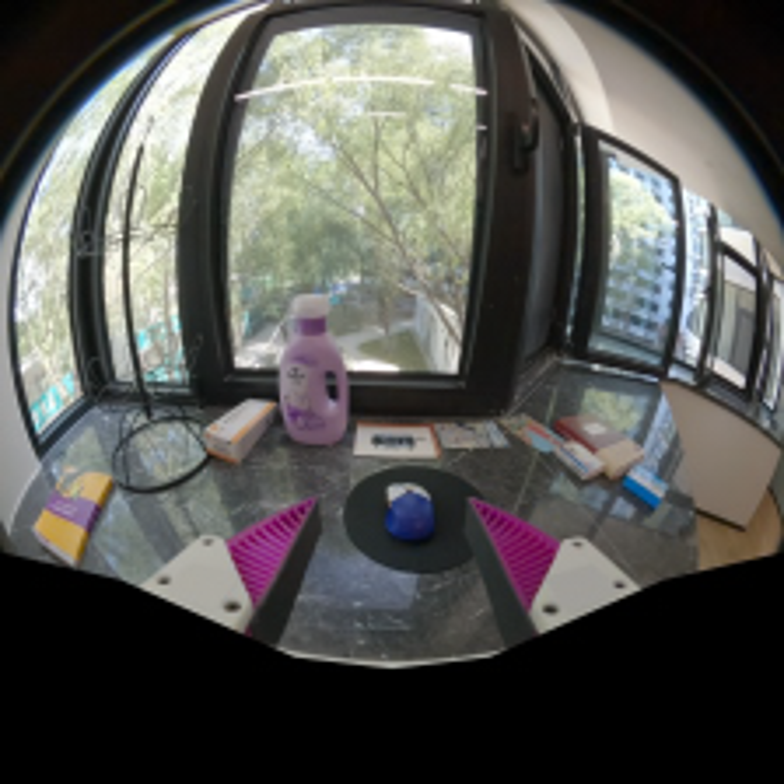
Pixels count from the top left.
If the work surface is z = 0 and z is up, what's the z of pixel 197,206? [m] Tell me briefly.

It's 0.469 meters up.

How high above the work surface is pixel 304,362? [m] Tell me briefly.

It's 0.164 meters up.

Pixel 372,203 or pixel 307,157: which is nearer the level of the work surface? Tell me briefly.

Pixel 372,203 is lower.

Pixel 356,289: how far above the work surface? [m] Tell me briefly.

Its height is 0.269 meters.

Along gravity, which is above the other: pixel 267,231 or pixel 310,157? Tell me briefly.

It's pixel 310,157.

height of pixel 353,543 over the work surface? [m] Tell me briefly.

Its height is 0.000 meters.

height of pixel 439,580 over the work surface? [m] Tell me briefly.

It's 0.000 meters up.

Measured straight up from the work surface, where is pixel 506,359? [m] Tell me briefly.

It's 0.147 meters up.

